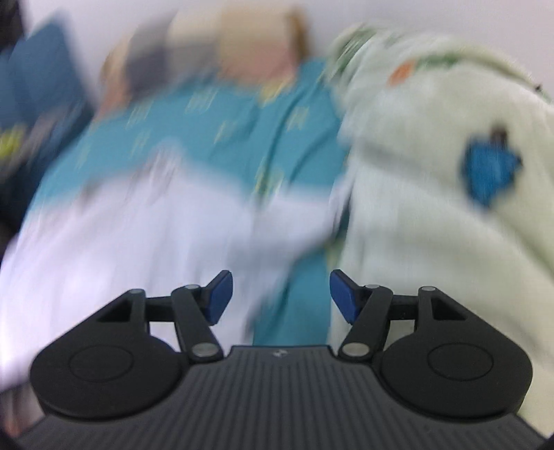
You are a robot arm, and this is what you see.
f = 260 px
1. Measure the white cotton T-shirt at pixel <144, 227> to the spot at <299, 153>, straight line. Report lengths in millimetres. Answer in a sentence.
The straight-line distance between the white cotton T-shirt at pixel <144, 227> and the spot at <299, 153> is 278 mm.
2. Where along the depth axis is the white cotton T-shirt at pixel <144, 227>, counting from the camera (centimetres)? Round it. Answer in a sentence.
The estimated depth of the white cotton T-shirt at pixel <144, 227> from the camera is 30 cm.
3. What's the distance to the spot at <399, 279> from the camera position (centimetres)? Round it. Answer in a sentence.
The spot at <399, 279> appears at a camera distance of 14 cm.
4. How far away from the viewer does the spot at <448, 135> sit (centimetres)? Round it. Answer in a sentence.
Measured from the camera, the spot at <448, 135> is 16 cm away.
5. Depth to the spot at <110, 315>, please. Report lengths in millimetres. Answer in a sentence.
Along the camera's viewing axis, the spot at <110, 315> is 69 mm out.
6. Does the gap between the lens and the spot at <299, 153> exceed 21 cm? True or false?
true
